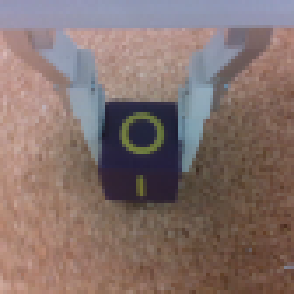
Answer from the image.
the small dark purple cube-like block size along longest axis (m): 0.05
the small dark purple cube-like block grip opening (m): 0.03
